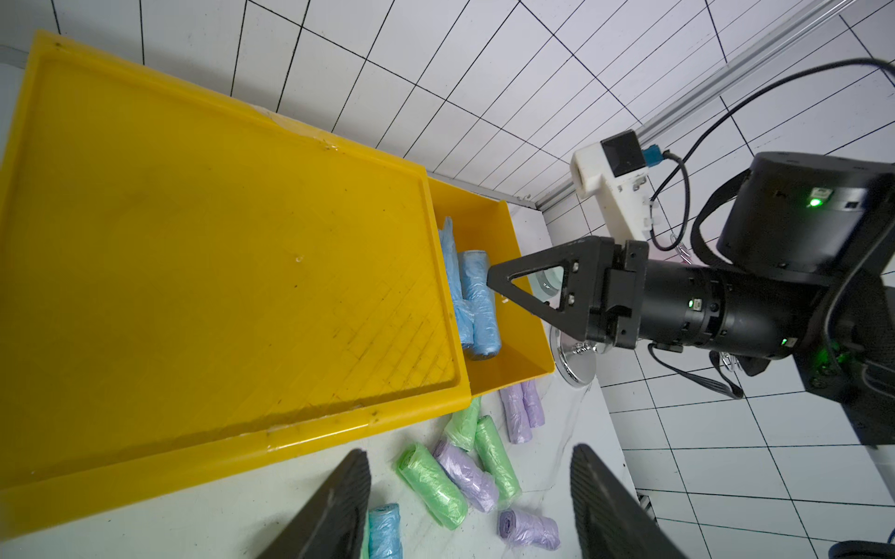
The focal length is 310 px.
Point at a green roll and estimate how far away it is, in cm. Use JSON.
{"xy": [424, 474], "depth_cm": 37.3}
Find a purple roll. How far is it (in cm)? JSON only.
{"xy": [477, 484], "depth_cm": 41.4}
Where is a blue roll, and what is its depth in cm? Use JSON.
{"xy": [473, 259], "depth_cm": 32.0}
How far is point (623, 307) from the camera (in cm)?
19.9
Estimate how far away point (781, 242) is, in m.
0.176
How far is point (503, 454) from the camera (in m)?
0.456
